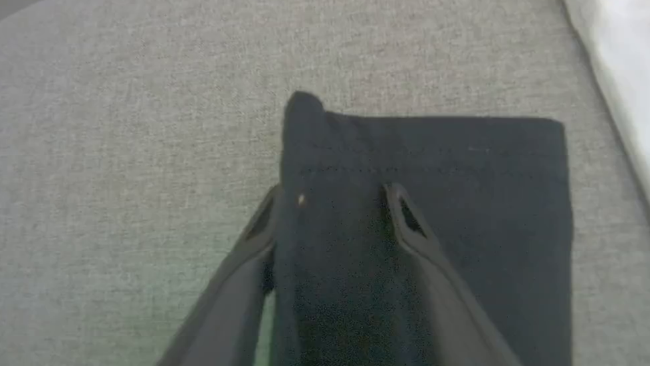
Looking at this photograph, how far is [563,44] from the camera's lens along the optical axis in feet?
0.36

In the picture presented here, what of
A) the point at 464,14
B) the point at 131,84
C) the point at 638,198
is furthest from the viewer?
the point at 131,84

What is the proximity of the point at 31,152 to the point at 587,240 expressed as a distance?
0.23 metres

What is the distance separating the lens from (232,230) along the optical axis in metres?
0.12

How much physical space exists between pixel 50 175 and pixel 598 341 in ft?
0.72

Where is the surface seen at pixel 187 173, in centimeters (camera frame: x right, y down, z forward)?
(-5.6, -0.4, 13.1)

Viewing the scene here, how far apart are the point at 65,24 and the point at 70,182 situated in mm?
92

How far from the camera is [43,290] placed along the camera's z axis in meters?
0.14

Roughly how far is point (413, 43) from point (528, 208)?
71 mm

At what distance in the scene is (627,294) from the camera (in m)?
0.09

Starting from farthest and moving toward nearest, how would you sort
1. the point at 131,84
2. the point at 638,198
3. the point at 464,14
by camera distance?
1. the point at 131,84
2. the point at 464,14
3. the point at 638,198

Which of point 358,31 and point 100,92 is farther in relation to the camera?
point 100,92

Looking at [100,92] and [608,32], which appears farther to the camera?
[100,92]

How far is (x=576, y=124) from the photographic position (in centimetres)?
10.5

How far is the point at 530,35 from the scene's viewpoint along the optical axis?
4.45 inches

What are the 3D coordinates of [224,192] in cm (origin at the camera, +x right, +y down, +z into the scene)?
(-3.9, 0.4, 12.6)

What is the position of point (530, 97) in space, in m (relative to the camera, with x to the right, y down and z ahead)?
(0.070, -0.029, 0.109)

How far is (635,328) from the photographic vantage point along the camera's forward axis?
0.09 metres

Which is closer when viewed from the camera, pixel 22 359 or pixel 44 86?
pixel 22 359

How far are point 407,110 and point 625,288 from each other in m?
0.09

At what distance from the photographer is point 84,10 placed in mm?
166

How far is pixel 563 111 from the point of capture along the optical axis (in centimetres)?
10.7

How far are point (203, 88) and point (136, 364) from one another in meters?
0.11
